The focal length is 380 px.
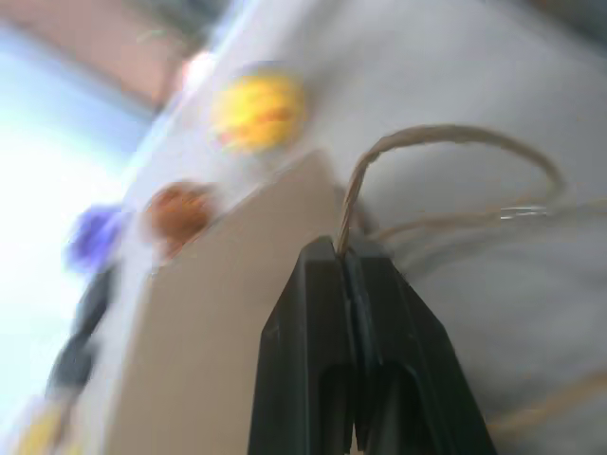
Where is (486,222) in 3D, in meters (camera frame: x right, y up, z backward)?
(0.068, 0.000, -0.142)

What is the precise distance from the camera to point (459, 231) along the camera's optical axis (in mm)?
149

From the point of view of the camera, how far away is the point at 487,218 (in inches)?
5.56

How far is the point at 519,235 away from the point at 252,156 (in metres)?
0.250

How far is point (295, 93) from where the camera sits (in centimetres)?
31.2

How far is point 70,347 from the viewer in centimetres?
48.5

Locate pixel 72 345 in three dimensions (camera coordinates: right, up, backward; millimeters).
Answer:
(-313, -164, -489)

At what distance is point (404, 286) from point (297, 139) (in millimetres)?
233

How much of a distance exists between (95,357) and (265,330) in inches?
20.35

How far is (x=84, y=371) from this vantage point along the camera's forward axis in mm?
470

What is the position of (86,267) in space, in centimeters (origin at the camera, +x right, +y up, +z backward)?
(-38.6, -7.9, -64.6)

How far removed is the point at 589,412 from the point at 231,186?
0.992 ft

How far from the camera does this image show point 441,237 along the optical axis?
0.154m

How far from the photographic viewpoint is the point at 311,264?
0.245 feet

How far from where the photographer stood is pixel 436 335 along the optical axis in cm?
6.4

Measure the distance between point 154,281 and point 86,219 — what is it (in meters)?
0.594

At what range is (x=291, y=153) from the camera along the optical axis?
28.8cm

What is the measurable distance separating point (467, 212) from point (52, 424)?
21.35 inches
